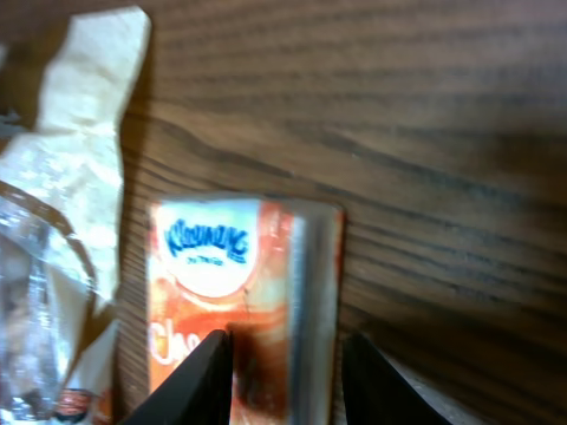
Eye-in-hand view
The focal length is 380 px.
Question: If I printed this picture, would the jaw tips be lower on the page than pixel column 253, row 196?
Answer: Yes.

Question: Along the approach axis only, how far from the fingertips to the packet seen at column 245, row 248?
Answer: I'd say 1.0 cm.

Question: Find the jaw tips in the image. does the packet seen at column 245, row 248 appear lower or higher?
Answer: The packet seen at column 245, row 248 is higher in the image.

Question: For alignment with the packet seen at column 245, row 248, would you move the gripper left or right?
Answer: Pretty sure it's left.

